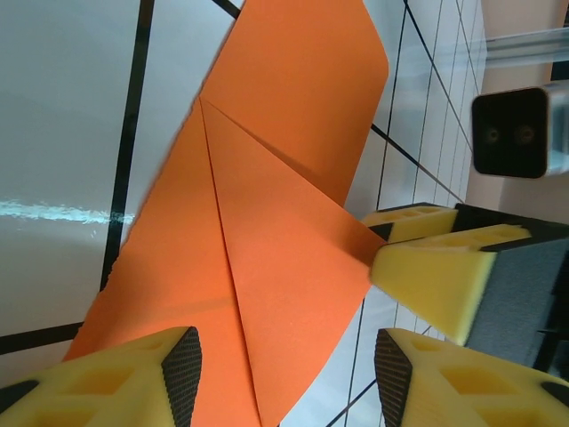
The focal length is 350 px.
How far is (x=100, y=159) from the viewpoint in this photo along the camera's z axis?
0.086 metres

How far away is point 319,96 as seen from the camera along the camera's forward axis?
16.8 cm

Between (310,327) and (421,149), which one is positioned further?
(421,149)

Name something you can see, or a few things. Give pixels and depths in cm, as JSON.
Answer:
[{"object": "sheet", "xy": [276, 178], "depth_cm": 13.6}]

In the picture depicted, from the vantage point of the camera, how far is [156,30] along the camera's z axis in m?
0.094

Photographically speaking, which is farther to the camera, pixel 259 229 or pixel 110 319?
pixel 259 229

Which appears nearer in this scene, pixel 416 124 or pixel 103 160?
pixel 103 160

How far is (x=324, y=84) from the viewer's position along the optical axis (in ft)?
0.560

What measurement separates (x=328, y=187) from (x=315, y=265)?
0.053 m

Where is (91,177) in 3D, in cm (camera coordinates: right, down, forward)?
(-4.6, -0.9, 8.5)

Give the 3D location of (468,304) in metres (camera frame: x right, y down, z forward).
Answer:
(0.064, 0.031, 0.121)

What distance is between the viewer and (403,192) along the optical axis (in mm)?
307

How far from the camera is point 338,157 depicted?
192 millimetres

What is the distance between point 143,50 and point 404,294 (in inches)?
4.60

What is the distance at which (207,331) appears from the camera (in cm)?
12.4

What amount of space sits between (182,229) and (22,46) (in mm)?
59

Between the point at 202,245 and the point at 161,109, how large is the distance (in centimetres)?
4.4

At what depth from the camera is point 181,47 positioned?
0.101 meters
